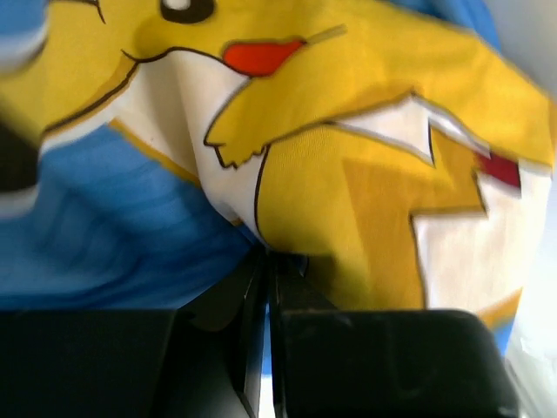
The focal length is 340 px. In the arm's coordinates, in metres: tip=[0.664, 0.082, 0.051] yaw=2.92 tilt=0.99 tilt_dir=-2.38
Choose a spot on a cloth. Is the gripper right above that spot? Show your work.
Cloth: at (354, 135)
Going straight down, the gripper lands at: (267, 251)
Gap right in the image: about 0.029 m
Gap up in the image: about 0.050 m
Image right, in the arm's axes = (cos(yaw), sin(yaw)) = (cos(2.92), sin(2.92)) = (-0.976, 0.220)
Image up, in the arm's axes = (-sin(yaw), cos(yaw)) = (-0.220, -0.976)
Move = gap right * image right + gap up * image up = 0.029 * (-0.976, 0.220) + 0.050 * (-0.220, -0.976) = (-0.039, -0.042) m
Goal = tip + move = (0.664, 0.082) + (-0.039, -0.042) = (0.625, 0.040) m
Length of the move = sqrt((-0.039)^2 + (-0.042)^2) = 0.057 m
Lined up (within 0.02 m)? 0.057 >= 0.02, so no
